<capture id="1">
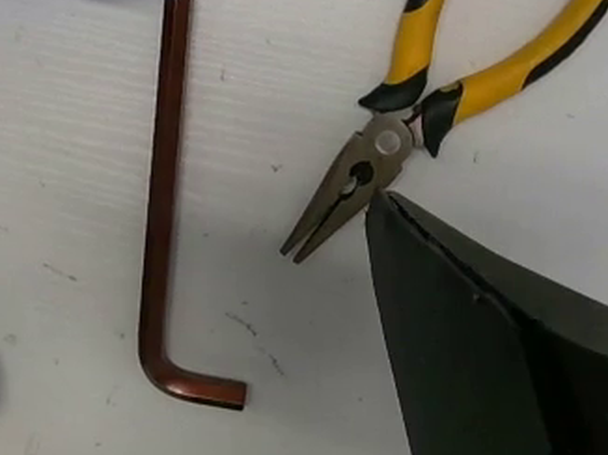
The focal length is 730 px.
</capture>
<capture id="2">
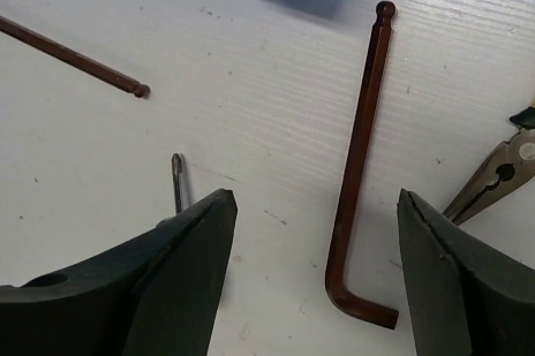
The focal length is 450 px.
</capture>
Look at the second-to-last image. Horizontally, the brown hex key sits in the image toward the left.
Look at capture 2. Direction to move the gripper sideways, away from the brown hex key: left.
